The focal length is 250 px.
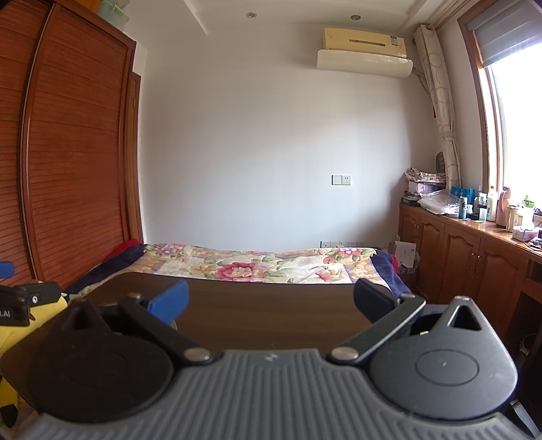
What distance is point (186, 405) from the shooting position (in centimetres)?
3.7

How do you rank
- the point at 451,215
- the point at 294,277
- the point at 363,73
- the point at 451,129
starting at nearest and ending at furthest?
the point at 294,277 → the point at 451,215 → the point at 451,129 → the point at 363,73

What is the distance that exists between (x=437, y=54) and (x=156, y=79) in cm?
275.2

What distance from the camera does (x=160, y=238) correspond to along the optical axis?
2421 mm

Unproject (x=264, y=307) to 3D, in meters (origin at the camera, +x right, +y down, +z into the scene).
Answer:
(-0.015, 0.170, 0.463)

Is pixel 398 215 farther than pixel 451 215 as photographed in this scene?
Yes

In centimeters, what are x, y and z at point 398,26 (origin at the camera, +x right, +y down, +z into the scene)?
(127.3, -194.7, 169.5)

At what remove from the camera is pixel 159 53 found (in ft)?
6.70

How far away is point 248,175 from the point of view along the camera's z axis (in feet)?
7.34

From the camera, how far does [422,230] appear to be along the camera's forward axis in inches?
68.78

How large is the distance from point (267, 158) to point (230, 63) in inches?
40.43

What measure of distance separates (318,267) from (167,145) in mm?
1855

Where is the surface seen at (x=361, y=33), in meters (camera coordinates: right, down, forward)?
(0.833, -1.748, 1.738)

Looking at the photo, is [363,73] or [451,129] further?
[363,73]

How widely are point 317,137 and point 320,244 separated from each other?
0.98 m

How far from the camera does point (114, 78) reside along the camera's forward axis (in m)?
1.04

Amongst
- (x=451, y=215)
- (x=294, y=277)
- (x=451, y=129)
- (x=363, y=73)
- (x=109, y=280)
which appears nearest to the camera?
(x=109, y=280)

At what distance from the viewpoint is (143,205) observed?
2.36 metres

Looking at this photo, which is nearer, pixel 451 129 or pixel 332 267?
pixel 332 267

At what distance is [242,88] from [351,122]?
1.05m

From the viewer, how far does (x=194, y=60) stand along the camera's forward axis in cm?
204.1

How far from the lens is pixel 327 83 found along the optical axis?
2019mm

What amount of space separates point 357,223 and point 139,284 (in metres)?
2.06
